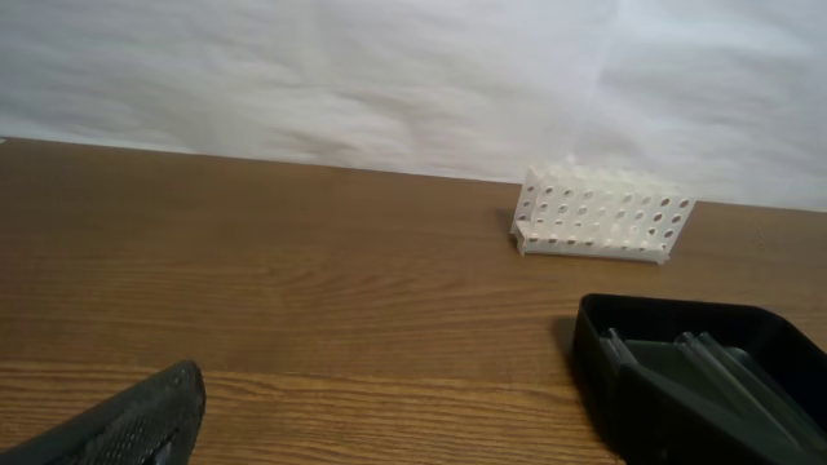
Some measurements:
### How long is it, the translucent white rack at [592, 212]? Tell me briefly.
Somewhere around 0.188 m.

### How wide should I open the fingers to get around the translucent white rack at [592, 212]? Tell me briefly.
Somewhere near 0.098 m.

